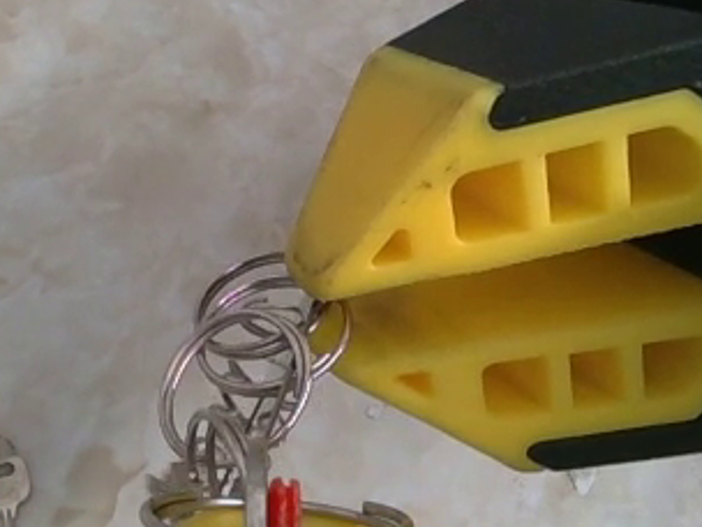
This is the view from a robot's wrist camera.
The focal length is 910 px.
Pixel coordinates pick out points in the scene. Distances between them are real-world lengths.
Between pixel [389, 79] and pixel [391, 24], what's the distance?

451 millimetres

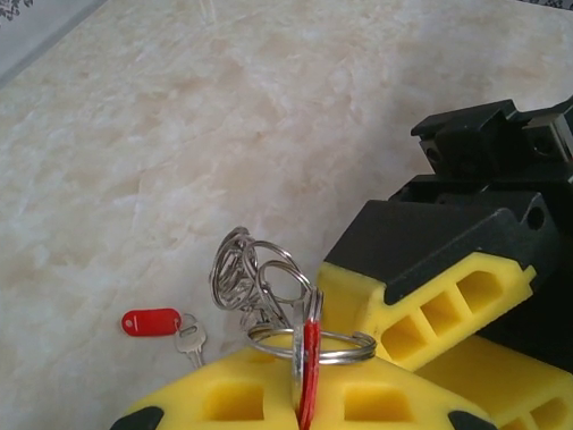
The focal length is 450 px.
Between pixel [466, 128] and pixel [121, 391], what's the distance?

330 millimetres

